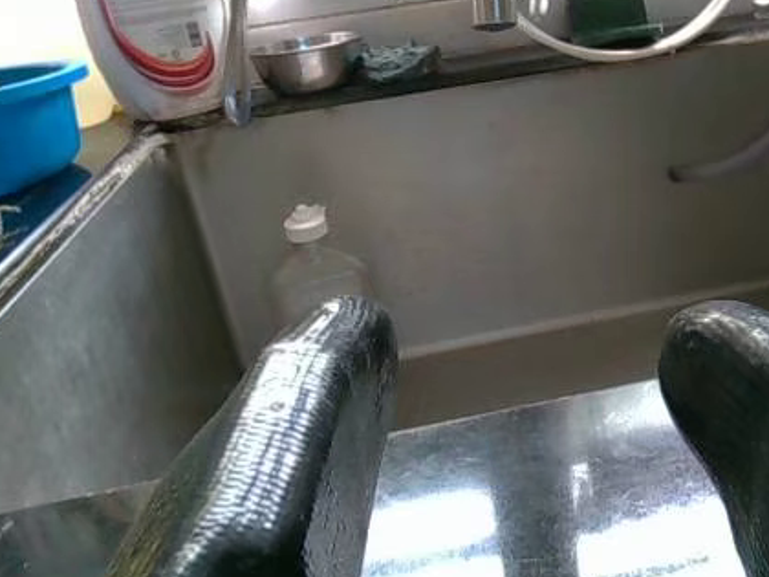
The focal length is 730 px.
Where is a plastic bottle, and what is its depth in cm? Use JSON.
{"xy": [149, 0], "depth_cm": 48.6}
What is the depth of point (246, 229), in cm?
56.1
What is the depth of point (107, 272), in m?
0.371
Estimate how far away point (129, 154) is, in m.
0.452
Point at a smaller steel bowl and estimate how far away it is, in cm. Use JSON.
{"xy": [304, 65], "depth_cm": 52.0}
